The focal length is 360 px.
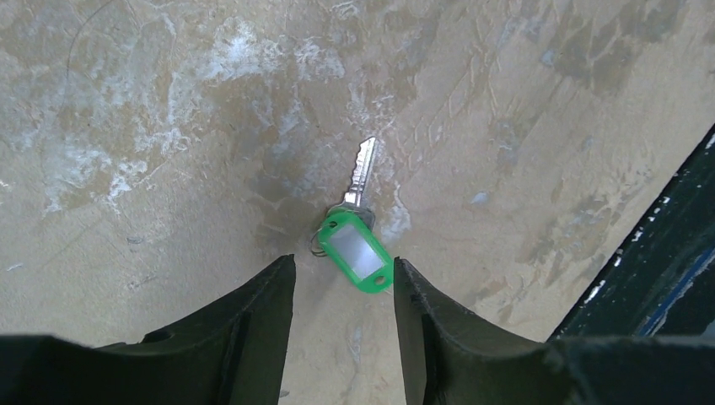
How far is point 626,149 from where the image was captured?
0.207m

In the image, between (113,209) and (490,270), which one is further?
(490,270)

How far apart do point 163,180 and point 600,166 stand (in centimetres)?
22.6

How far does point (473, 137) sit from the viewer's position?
0.589ft

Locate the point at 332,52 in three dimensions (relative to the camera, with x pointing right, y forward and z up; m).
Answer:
(-0.013, 0.151, 0.064)

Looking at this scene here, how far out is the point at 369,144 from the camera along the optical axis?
0.167 meters

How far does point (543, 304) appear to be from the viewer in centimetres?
22.4

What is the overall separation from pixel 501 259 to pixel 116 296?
193 millimetres

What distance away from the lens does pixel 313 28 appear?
0.147m

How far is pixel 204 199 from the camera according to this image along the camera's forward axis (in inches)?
6.09

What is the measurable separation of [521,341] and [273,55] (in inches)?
5.25

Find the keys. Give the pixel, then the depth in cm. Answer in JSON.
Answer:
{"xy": [354, 251], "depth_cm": 17.2}

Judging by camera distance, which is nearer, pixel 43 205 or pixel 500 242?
pixel 43 205

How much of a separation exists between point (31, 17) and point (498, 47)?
18.3 centimetres

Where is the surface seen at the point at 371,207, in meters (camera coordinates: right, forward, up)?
(0.004, 0.176, -0.001)

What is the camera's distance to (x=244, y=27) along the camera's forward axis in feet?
0.460

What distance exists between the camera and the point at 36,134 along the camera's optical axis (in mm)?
133
